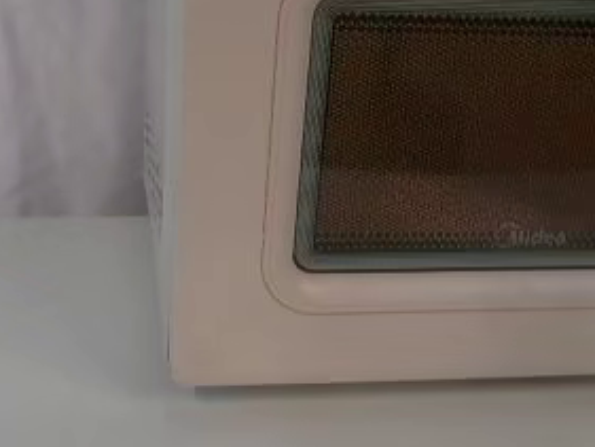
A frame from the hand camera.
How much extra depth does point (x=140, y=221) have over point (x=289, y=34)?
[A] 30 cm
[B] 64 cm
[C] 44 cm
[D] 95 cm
A

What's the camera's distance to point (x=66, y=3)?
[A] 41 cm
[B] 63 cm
B

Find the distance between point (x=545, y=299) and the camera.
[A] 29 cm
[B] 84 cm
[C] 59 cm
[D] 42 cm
D

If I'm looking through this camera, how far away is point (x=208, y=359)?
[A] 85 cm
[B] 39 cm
B

